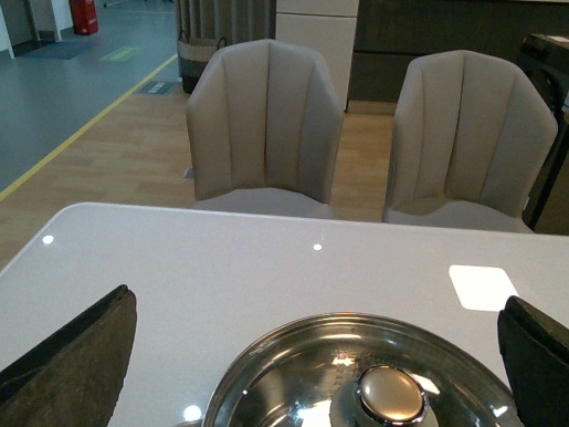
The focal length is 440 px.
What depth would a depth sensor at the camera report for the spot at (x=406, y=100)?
It's roughly 132.1 cm from the lens.
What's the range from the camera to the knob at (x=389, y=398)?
Roughly 26.1 cm.
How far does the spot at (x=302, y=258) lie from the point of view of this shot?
About 70.6 cm from the camera.
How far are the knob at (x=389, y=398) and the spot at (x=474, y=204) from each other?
Estimated: 135.3 cm.
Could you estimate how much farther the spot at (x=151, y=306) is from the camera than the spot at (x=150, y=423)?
15.3 cm behind.
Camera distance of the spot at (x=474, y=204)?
Looks like 147.9 cm.
